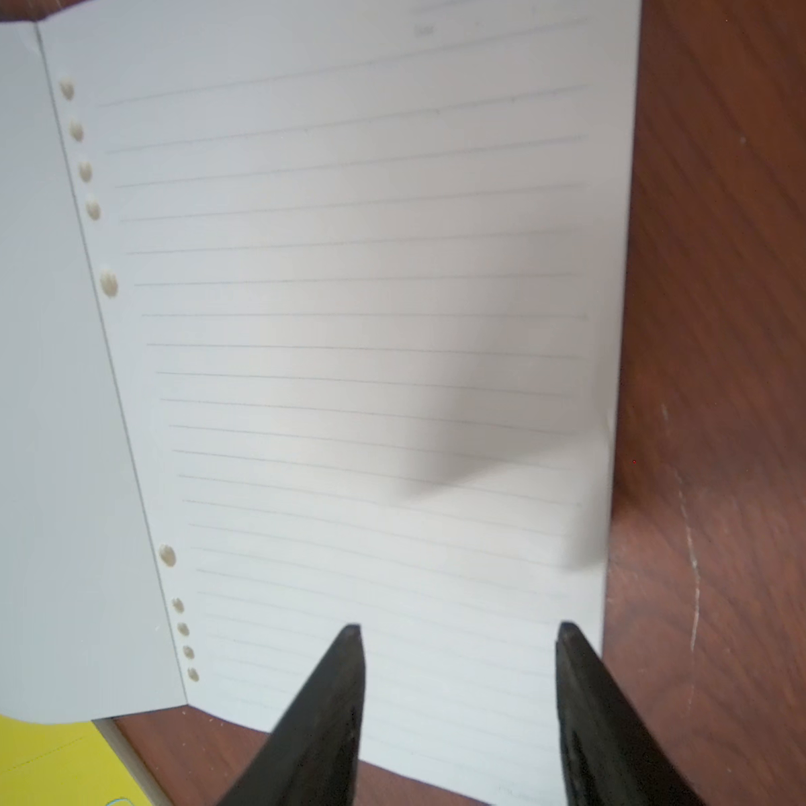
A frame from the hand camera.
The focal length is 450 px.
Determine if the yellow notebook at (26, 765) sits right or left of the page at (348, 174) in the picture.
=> left
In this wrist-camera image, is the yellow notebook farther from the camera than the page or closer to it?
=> farther
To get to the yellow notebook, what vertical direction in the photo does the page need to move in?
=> down
